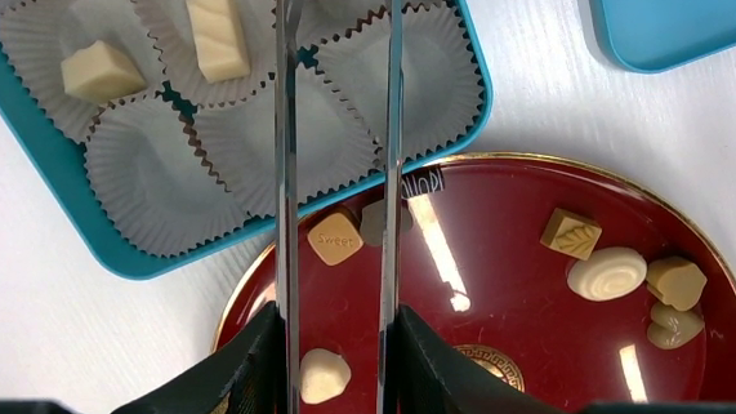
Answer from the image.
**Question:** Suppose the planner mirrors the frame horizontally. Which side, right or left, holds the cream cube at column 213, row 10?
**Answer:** right

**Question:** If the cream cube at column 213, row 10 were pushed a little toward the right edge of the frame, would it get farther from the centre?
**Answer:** no

